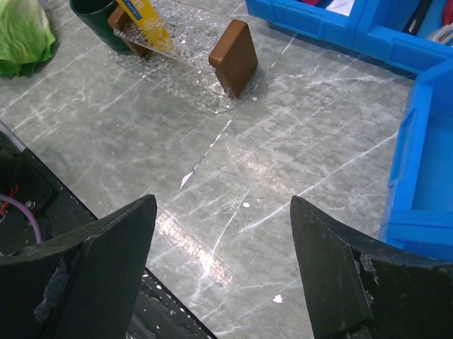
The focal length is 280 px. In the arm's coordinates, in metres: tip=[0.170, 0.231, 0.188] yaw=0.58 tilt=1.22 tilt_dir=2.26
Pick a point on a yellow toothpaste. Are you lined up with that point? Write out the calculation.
Yellow toothpaste: at (147, 27)
Going straight down, the gripper lands at: (273, 234)
Error right in the picture ~ -0.142 m
Error up in the picture ~ 0.262 m
Picture right, in the arm's axes = (cos(yaw), sin(yaw)) = (cos(0.58), sin(0.58)) = (0.836, 0.548)
Picture up, in the arm's axes = (-sin(yaw), cos(yaw)) = (-0.548, 0.836)
Move = error right * picture right + error up * picture up = -0.142 * (0.836, 0.548) + 0.262 * (-0.548, 0.836) = (-0.262, 0.141) m
Goal = tip + move = (0.170, 0.231) + (-0.262, 0.141) = (-0.092, 0.372) m
Length of the move = sqrt((-0.262)**2 + 0.141**2) = 0.298 m
Lined up (within 0.02 m)? 0.298 >= 0.02, so no
